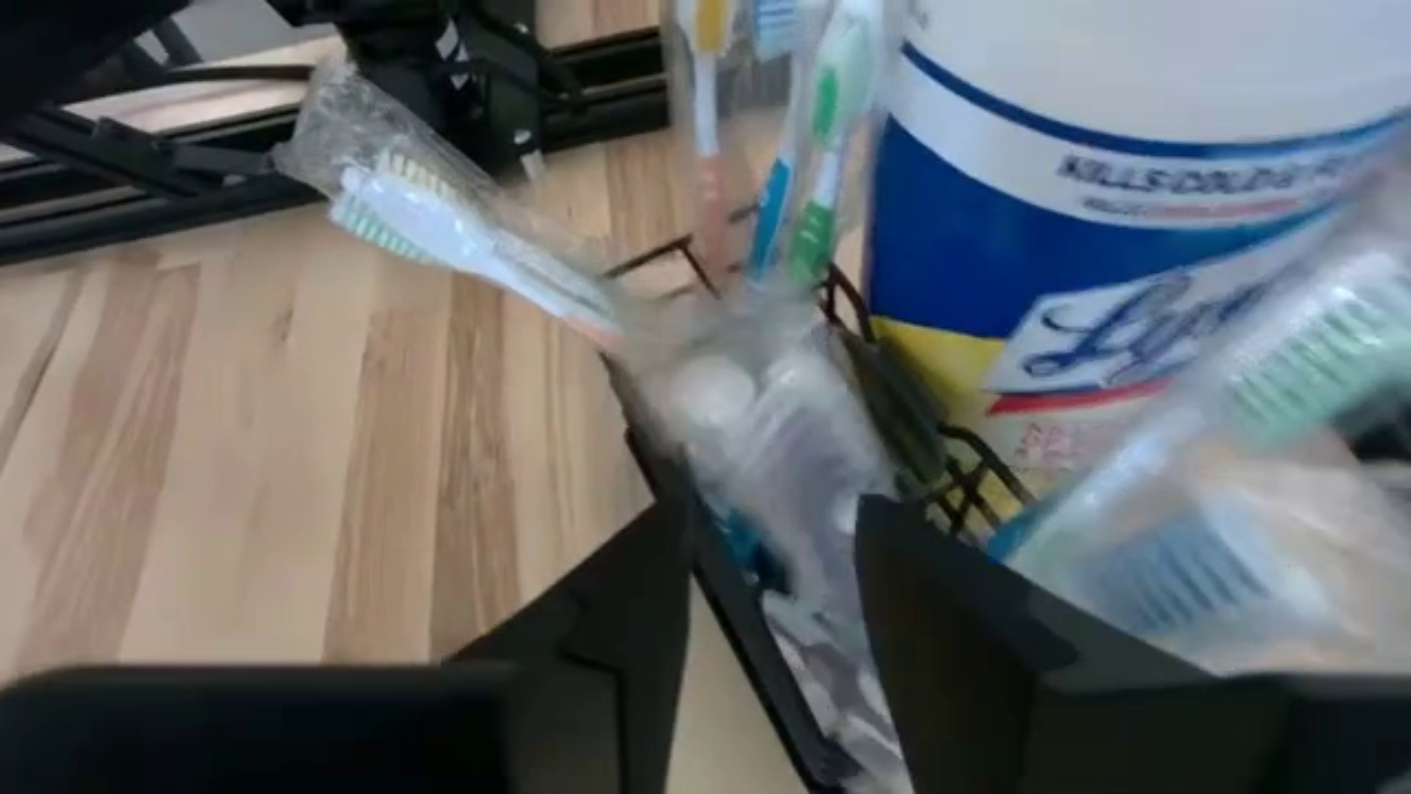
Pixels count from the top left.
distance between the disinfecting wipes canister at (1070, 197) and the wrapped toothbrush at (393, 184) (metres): 0.14
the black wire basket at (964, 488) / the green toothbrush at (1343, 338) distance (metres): 0.11
